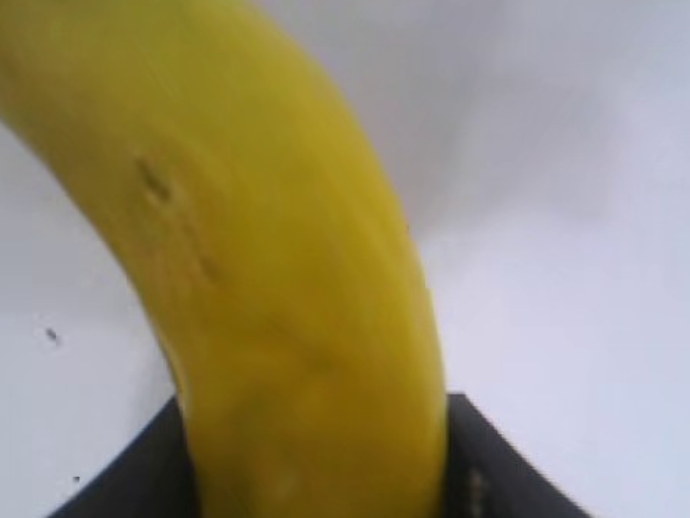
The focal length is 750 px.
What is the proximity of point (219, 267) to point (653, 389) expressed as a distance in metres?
0.112

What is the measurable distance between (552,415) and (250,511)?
3.52 inches

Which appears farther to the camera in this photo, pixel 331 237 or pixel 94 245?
pixel 94 245

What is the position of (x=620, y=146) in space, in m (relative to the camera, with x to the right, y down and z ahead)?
(0.052, -0.021, 0.146)

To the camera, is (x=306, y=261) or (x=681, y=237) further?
(x=681, y=237)

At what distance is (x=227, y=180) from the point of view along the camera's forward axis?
0.287ft

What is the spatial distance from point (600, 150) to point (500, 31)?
30 millimetres

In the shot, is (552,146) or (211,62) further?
(552,146)

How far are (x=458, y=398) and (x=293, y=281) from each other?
0.139 ft

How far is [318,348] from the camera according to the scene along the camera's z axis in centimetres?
9.0

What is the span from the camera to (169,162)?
0.088 metres

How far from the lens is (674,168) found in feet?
0.486

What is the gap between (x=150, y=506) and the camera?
8.3 cm

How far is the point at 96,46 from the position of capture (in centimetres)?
8.8

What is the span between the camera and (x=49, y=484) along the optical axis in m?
0.161

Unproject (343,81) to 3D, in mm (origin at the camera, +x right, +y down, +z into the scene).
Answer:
(0, -33, 138)

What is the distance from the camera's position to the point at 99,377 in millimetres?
154

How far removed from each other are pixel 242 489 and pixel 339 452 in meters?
0.013

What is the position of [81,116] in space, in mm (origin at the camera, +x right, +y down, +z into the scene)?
(-31, -17, 88)

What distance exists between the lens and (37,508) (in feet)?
0.532

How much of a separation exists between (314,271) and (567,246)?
7.9 centimetres
